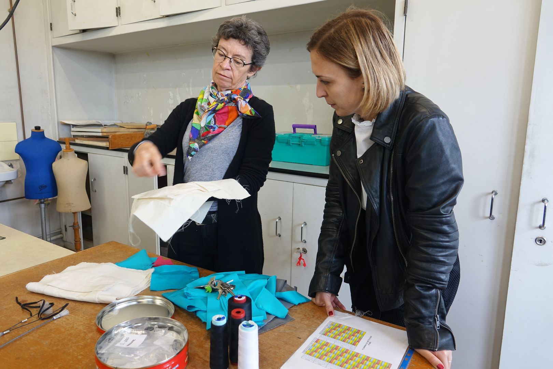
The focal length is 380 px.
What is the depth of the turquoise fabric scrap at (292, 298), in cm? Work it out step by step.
Edges: (276, 292), (305, 302)
Physical size ≈ 8.3 cm
Size in pixels = √((305 − 276)² + (302 − 292)²) = 31 px
Depth = focal length × physical size / size in pixels = 380 × 8.3 / 31 = 101.7 cm
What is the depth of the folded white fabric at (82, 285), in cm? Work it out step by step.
Edges: (28, 283), (148, 287)
Physical size ≈ 33.6 cm
Size in pixels = √((148 − 28)² + (287 − 283)²) = 120 px
Depth = focal length × physical size / size in pixels = 380 × 33.6 / 120 = 106.4 cm
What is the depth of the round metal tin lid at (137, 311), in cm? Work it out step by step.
Edges: (95, 322), (173, 304)
Physical size ≈ 19.9 cm
Size in pixels = √((173 − 95)² + (322 − 304)²) = 80 px
Depth = focal length × physical size / size in pixels = 380 × 19.9 / 80 = 94.5 cm
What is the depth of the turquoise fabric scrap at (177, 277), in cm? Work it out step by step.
Edges: (151, 278), (199, 277)
Physical size ≈ 14.2 cm
Size in pixels = √((199 − 151)² + (278 − 277)²) = 48 px
Depth = focal length × physical size / size in pixels = 380 × 14.2 / 48 = 112.4 cm
